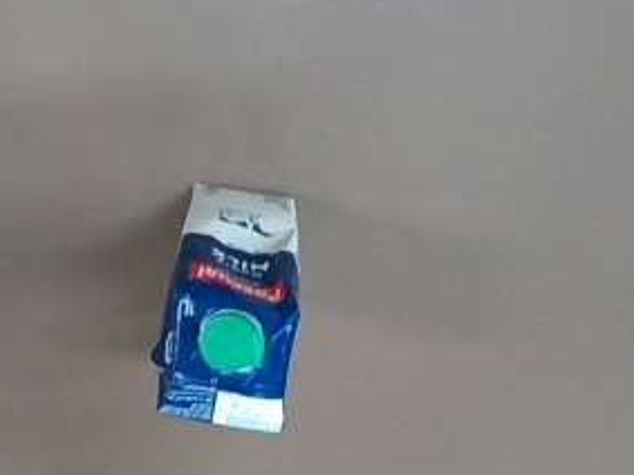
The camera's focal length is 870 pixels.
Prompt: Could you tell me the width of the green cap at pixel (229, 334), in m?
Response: Roughly 0.035 m.

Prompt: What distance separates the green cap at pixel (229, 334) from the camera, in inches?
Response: Maybe 17.9 in.

